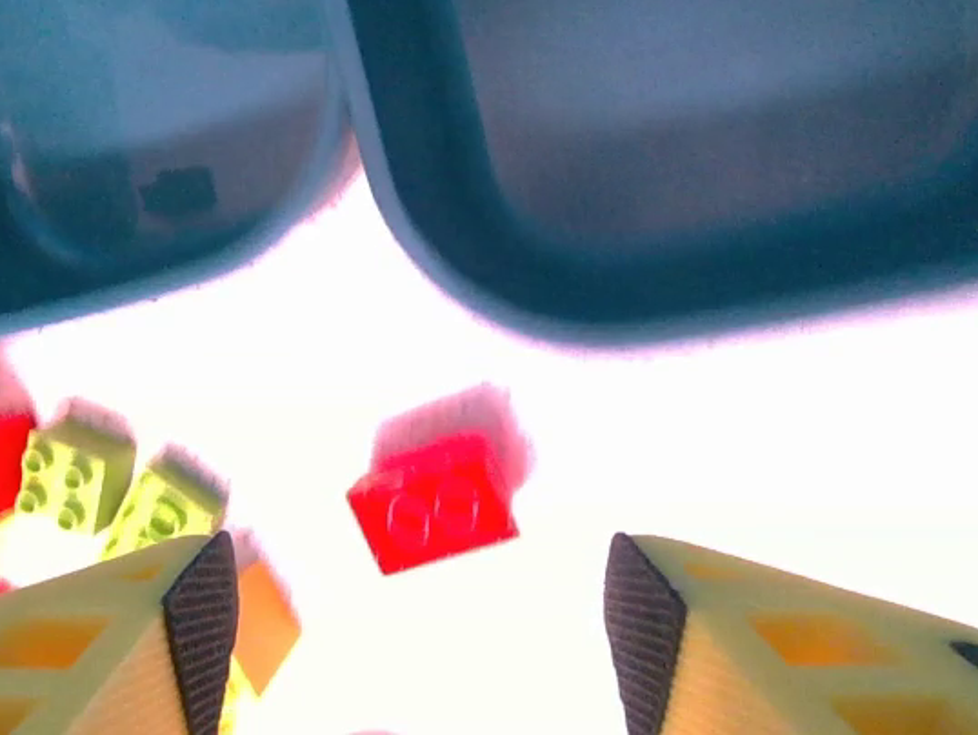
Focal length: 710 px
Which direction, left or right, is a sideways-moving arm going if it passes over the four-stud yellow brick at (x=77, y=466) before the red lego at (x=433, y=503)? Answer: right
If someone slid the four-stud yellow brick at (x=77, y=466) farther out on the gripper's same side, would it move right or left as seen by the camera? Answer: left
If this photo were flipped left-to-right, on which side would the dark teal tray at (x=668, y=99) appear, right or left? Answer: left
